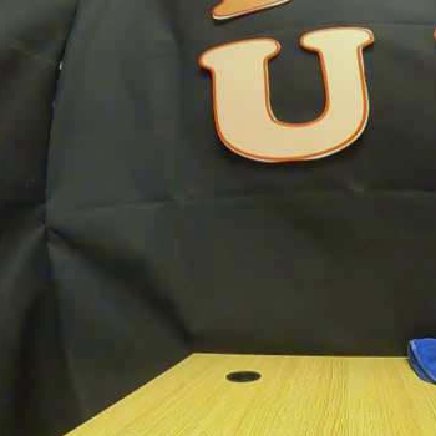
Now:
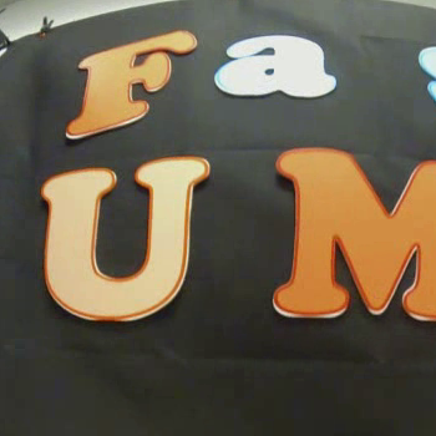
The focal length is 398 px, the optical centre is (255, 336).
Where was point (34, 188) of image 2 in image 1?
[187, 61]
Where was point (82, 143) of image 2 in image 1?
[231, 23]
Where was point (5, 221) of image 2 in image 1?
[159, 92]
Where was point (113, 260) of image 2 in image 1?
[291, 109]
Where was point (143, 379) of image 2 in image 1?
[332, 219]
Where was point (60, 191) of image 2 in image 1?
[221, 59]
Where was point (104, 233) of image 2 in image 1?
[276, 88]
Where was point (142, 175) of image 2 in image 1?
[307, 41]
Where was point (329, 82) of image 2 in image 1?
out of view
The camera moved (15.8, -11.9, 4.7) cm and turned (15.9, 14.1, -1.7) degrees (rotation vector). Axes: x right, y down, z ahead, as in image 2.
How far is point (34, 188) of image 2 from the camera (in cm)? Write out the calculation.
Same point in image 1: (187, 61)
Lens distortion: too large to triangulate
Depth ≈ 64.9 cm
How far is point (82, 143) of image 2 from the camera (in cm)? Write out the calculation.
Same point in image 1: (231, 23)
Lens distortion: too large to triangulate
Depth ≈ 64.7 cm
